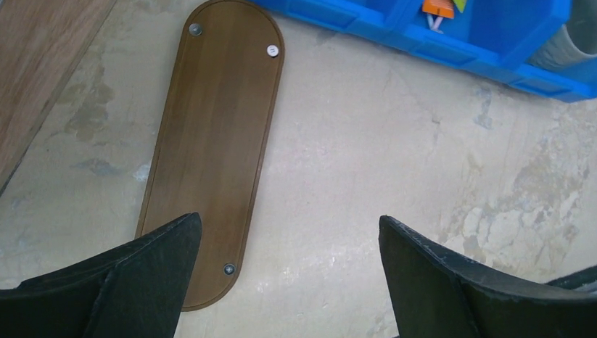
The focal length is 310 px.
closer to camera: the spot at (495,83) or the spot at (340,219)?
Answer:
The spot at (340,219)
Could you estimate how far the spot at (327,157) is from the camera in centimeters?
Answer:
36.2 cm
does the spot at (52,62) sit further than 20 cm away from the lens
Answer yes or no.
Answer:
Yes
